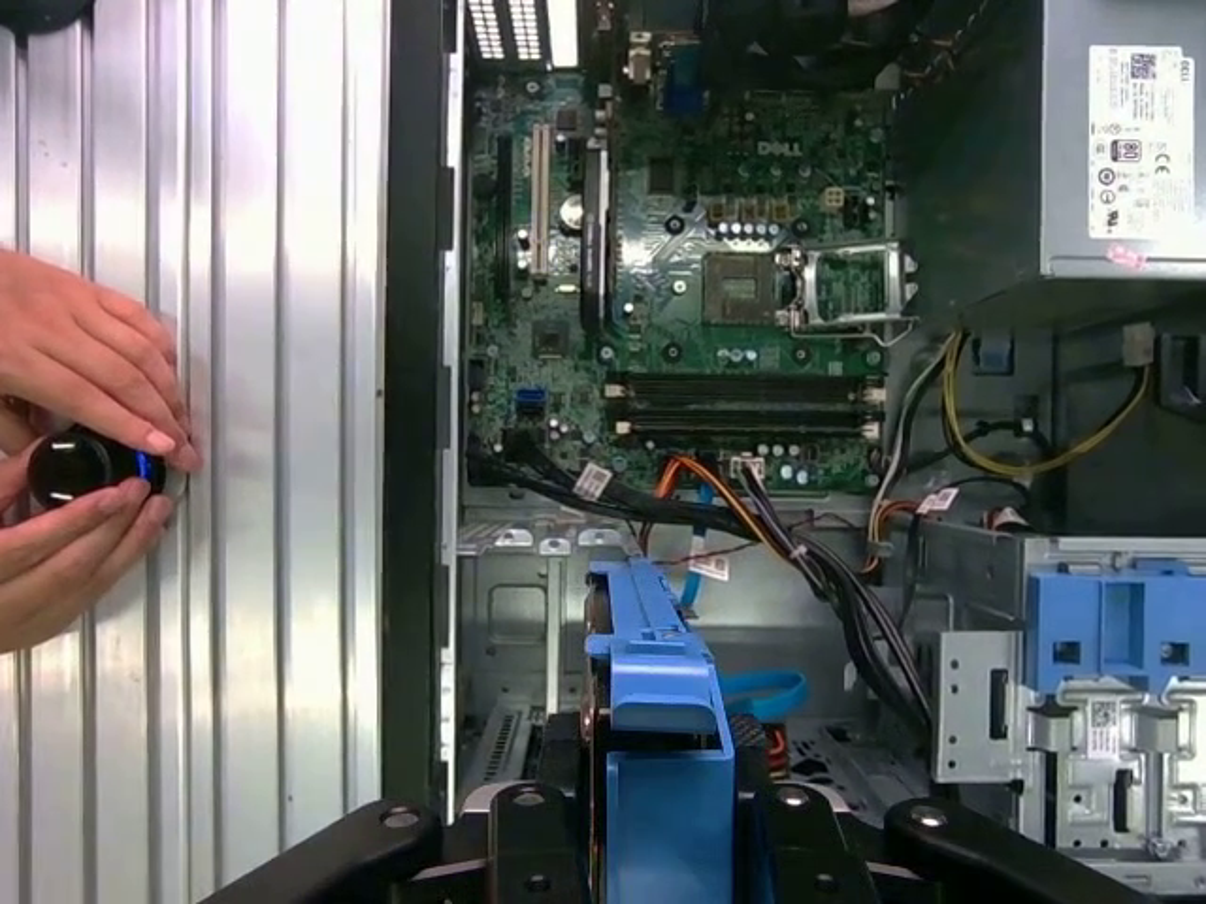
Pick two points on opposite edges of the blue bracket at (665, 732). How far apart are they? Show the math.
Physical size ≈ 2.1 cm
Endpoints: (611, 737), (727, 727)
Size in the image = √((727 − 611)² + (737 − 727)²) = 116 px
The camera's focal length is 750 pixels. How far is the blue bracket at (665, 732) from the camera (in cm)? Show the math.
Depth = focal length × physical size ÷ size in the image = 750 × 2.1 ÷ 116 = 13.6 cm
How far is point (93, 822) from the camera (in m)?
0.456
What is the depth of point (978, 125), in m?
0.349
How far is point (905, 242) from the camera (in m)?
0.428
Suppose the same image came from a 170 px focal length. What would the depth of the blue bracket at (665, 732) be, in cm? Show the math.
Depth = focal length × physical size ÷ size in the image = 170 × 2.1 ÷ 116 = 3.1 cm
